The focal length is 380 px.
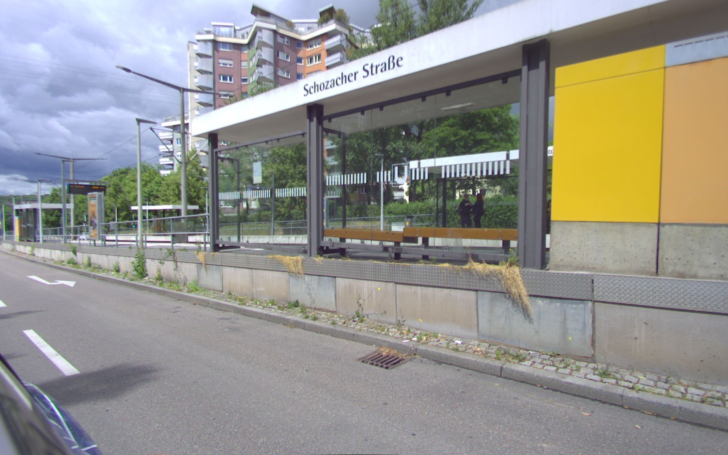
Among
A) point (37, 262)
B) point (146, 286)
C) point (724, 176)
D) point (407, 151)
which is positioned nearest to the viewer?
point (724, 176)

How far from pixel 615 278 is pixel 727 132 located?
4.76ft

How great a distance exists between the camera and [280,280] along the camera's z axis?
6968 millimetres

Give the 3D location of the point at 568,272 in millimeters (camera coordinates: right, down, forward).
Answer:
(2119, 452, 3821)

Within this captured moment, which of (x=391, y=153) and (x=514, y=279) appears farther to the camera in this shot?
(x=391, y=153)

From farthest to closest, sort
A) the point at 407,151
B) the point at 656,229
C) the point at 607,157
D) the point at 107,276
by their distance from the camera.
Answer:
the point at 407,151
the point at 107,276
the point at 607,157
the point at 656,229

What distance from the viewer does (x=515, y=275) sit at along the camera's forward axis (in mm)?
4173

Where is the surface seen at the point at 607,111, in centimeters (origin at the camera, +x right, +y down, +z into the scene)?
(241, -108, 365)

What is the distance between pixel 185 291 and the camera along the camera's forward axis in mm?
8786

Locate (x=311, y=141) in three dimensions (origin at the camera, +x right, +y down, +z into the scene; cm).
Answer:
(-80, -140, 645)

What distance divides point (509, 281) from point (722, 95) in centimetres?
236

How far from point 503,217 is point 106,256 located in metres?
21.5

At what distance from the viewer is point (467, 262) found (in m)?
4.96

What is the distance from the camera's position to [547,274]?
395 centimetres

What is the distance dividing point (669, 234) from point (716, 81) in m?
1.27

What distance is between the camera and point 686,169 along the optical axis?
3.28 metres

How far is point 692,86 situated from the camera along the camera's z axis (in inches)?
127

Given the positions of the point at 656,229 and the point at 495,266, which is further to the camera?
the point at 495,266

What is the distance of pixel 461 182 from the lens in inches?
1500

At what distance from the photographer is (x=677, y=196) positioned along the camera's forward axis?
3318 millimetres

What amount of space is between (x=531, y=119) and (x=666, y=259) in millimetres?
1826

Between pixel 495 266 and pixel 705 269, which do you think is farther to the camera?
pixel 495 266

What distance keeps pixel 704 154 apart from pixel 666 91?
0.61 meters
